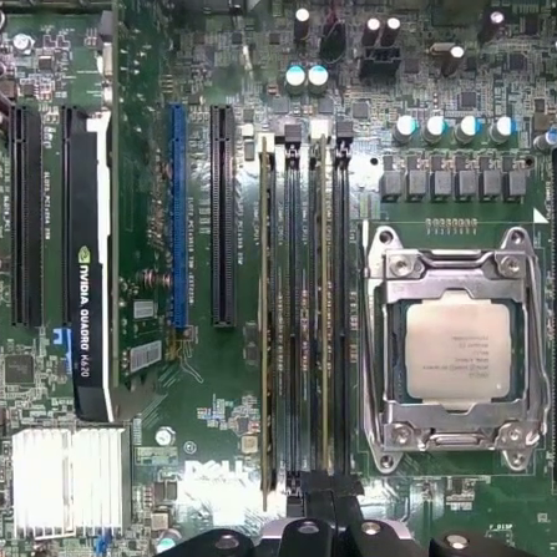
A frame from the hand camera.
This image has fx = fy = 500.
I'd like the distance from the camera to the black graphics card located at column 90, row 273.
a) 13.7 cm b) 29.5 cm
a) 13.7 cm
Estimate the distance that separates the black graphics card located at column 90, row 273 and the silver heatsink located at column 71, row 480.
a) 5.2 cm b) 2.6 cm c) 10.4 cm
c) 10.4 cm
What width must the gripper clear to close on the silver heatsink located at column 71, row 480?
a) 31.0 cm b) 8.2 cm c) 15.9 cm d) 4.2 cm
d) 4.2 cm
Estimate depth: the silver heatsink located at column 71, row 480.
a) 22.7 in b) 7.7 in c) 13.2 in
b) 7.7 in
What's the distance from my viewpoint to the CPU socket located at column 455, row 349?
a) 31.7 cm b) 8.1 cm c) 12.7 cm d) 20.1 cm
d) 20.1 cm
